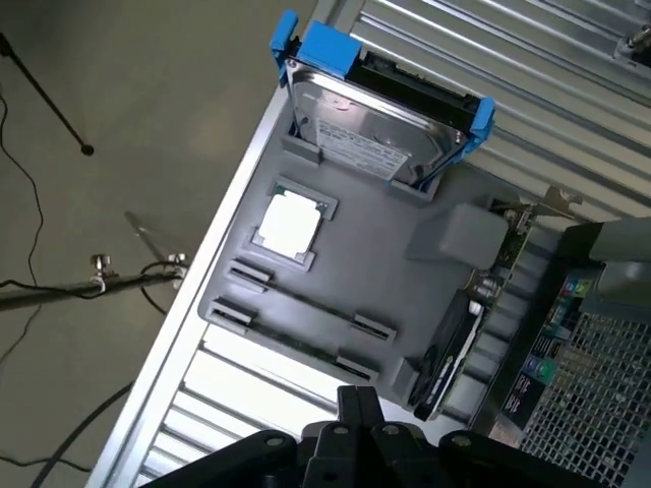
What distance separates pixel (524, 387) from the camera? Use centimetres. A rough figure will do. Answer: Depth: 31 centimetres.
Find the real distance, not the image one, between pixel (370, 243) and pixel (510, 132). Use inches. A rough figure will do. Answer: Somewhere around 6 inches.
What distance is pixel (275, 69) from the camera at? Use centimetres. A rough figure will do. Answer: About 122 centimetres from the camera.
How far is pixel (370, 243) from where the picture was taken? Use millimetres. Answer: Depth: 339 millimetres.
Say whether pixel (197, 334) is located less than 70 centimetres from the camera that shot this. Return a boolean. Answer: true
